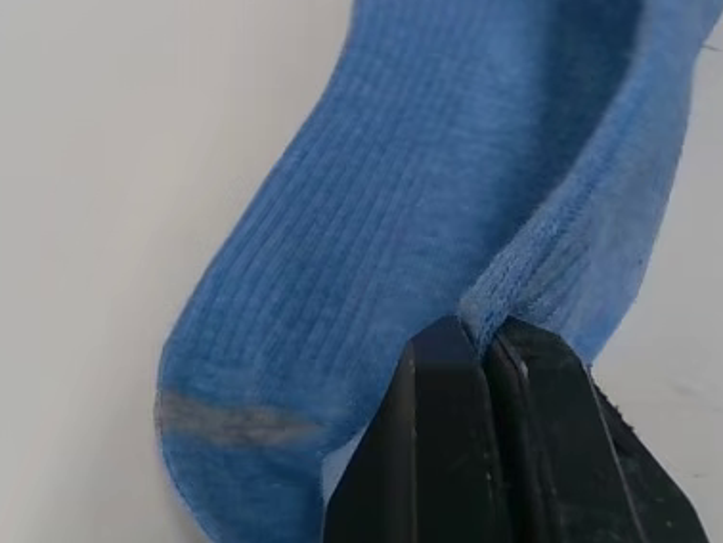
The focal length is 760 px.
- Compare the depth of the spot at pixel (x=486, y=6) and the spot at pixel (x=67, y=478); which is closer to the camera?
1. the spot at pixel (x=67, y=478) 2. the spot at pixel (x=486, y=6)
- 1.
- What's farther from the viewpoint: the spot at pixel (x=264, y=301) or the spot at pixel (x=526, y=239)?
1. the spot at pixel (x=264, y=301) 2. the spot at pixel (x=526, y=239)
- 1.
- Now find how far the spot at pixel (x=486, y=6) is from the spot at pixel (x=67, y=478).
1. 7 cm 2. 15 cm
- 2.
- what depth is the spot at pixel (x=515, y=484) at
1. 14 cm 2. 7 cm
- 2.
